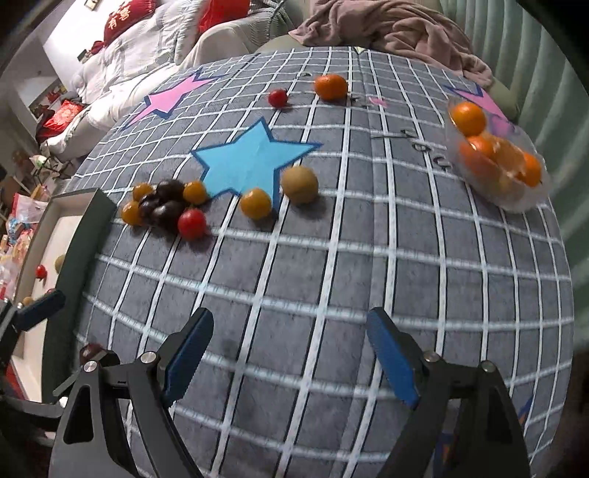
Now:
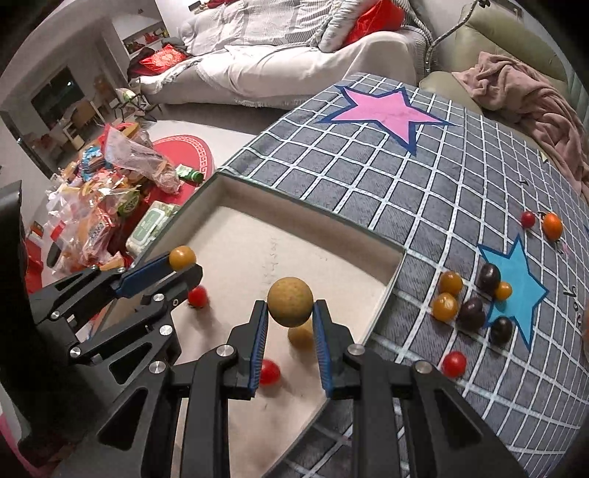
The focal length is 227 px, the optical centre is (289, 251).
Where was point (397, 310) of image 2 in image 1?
[111, 232]
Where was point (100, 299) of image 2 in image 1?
moved
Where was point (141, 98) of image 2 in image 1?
[53, 160]
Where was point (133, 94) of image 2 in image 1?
[45, 158]
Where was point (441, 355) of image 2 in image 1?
[134, 253]
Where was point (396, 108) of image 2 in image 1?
[180, 89]
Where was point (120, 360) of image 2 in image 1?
on the gripper
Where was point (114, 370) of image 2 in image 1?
on the gripper
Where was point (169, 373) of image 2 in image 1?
on the gripper
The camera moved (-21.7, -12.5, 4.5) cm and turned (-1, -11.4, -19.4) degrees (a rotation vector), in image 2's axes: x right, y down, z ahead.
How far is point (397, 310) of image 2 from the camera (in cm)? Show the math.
Match in image 1: (111, 232)
Lens distortion: too large to triangulate
Estimated depth ~ 16.6 cm
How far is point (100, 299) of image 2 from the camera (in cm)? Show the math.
Match in image 1: it moved, so can't triangulate
Estimated depth ~ 11.4 cm
